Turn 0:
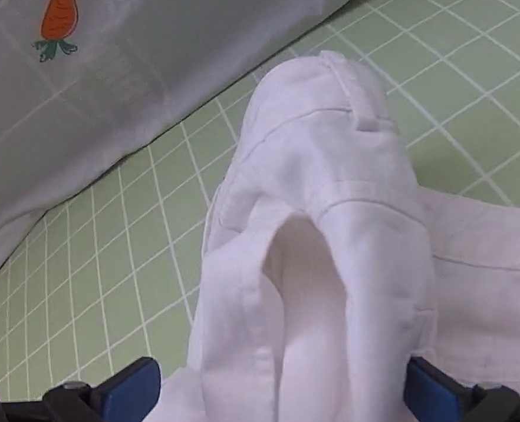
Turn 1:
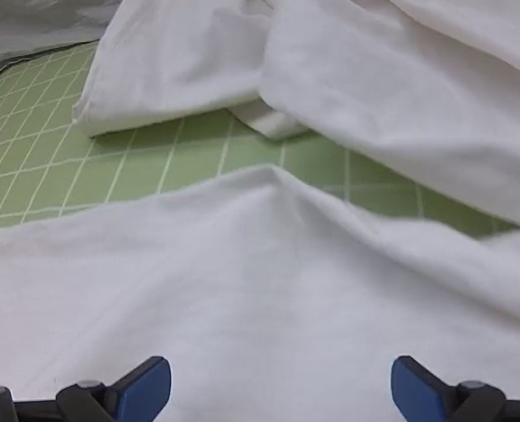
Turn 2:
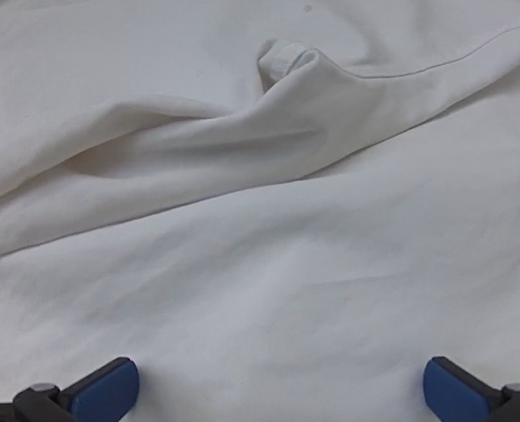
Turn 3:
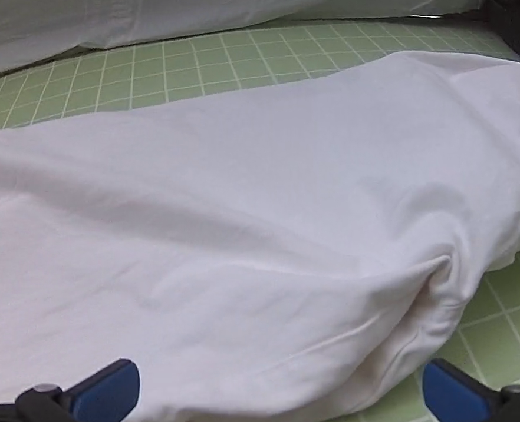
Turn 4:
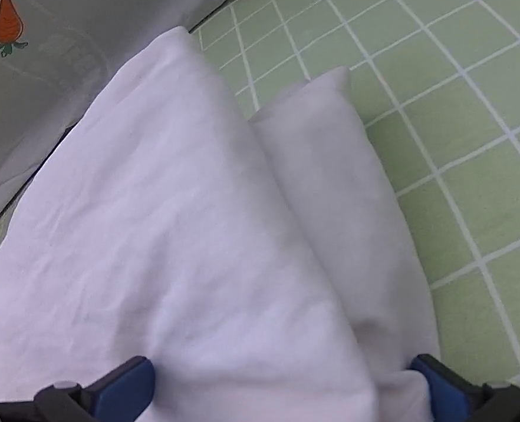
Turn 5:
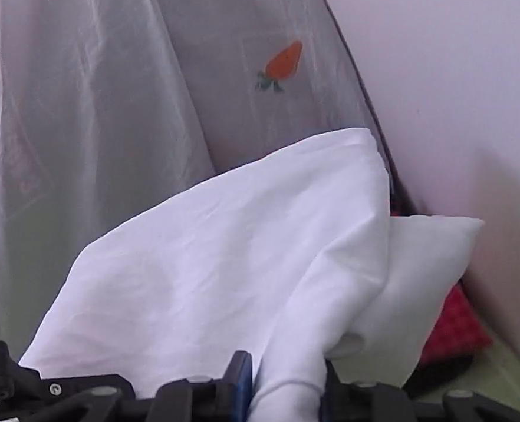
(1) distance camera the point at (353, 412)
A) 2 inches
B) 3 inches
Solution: B
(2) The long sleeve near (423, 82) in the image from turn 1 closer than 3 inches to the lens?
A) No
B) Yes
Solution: A
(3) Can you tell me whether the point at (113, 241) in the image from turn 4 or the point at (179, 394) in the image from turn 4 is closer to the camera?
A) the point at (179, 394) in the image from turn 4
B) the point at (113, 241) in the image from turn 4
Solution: A
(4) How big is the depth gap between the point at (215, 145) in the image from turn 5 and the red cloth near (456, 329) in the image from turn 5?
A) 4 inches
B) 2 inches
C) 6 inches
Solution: C
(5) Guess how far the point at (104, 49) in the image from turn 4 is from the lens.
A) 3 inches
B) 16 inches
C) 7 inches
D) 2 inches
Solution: B
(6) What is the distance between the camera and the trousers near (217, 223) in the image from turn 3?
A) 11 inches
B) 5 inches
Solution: A
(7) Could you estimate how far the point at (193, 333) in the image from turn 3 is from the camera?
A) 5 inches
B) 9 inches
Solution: B
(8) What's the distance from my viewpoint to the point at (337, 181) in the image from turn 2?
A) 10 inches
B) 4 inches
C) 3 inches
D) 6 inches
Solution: D
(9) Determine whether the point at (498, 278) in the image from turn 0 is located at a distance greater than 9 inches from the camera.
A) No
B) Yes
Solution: A
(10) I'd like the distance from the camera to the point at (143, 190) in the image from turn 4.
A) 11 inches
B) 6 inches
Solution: B
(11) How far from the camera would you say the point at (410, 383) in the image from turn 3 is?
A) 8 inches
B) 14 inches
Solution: A
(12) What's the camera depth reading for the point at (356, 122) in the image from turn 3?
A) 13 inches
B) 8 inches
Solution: A
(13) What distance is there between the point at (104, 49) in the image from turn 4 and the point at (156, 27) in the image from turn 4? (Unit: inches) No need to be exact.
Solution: 2 inches
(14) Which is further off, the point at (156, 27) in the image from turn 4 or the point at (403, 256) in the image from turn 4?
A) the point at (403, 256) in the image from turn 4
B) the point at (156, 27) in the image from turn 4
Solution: B
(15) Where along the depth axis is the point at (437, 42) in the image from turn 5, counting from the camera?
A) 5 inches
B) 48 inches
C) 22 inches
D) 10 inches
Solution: D
